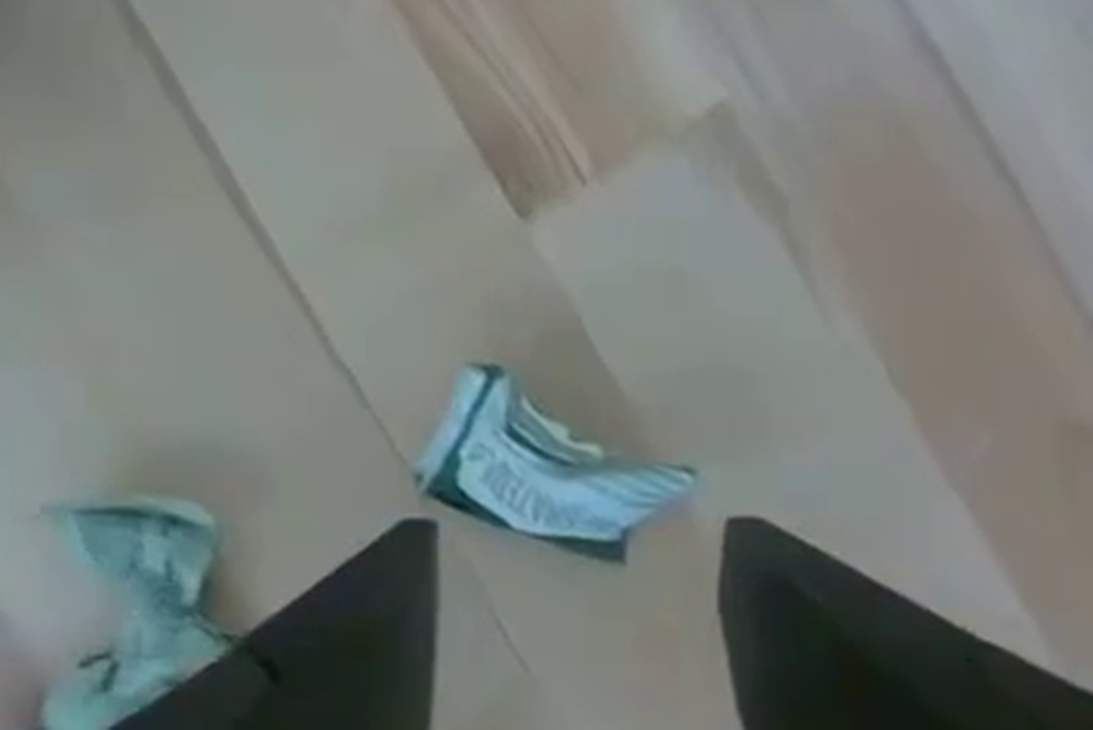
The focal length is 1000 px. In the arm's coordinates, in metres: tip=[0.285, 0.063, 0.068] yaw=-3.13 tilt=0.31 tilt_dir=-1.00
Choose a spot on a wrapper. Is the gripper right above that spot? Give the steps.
Wrapper: pixel (546, 469)
Going straight down, the gripper lands at: (614, 442)
Offset right in the image ≈ -0.012 m
Offset up in the image ≈ -0.004 m
Image right, in the arm's axes = (cos(yaw), sin(yaw)) = (cos(-3.13), sin(-3.13)) = (-1.000, -0.012)
Image up, in the arm's axes = (-sin(yaw), cos(yaw)) = (0.012, -1.000)
Move = offset right × image right + offset up × image up = -0.012 × (-1.000, -0.012) + (-0.004) × (0.012, -1.000) = (0.012, 0.004) m
Target = tip + move = (0.285, 0.063) + (0.012, 0.004) = (0.297, 0.067) m
Length of the move = √(0.012² + 0.004²) = 0.013 m
Lined up (within 0.02 m)? 0.013 < 0.02, so yes
